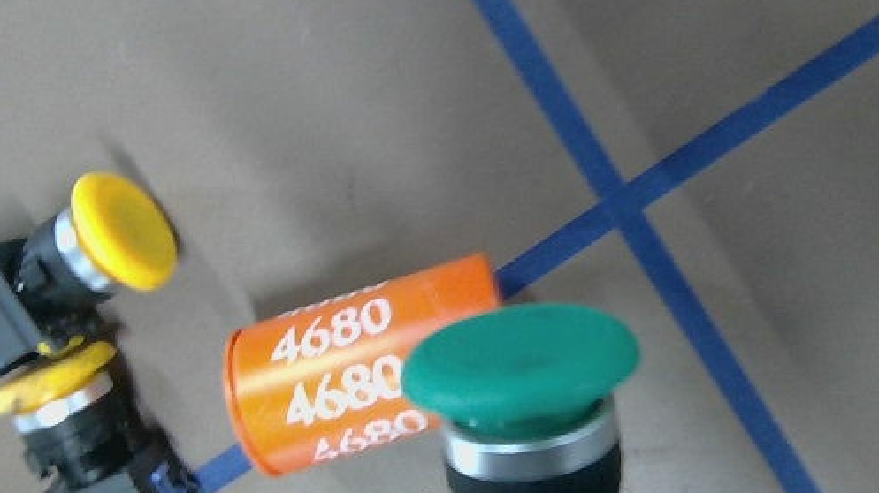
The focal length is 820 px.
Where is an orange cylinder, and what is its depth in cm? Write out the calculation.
Pixel: (354, 379)
Edges: (346, 296), (392, 440)
Size in the image = sqrt((392 - 346)**2 + (440 - 296)**2) = 151 px
Actual size ~ 4.4 cm
Depth = focal length * actual size / size in the image = 820 * 4.4 / 151 = 23.9 cm
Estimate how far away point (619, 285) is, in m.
0.27
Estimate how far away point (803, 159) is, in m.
0.26
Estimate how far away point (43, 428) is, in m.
0.24
